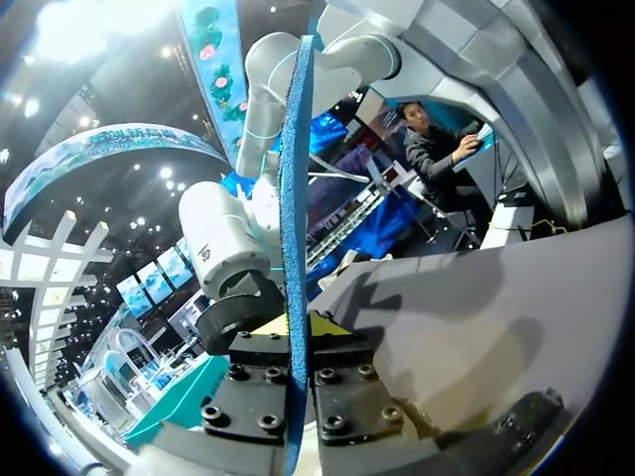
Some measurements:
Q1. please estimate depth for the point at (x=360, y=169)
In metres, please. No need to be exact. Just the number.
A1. 2.47

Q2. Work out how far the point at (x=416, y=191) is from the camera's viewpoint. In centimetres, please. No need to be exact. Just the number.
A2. 145

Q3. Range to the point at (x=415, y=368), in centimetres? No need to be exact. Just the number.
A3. 21

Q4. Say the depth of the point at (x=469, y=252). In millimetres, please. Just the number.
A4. 301

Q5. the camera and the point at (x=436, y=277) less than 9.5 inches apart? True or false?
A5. False

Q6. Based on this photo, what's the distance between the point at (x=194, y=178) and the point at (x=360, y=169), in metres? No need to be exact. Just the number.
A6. 4.56

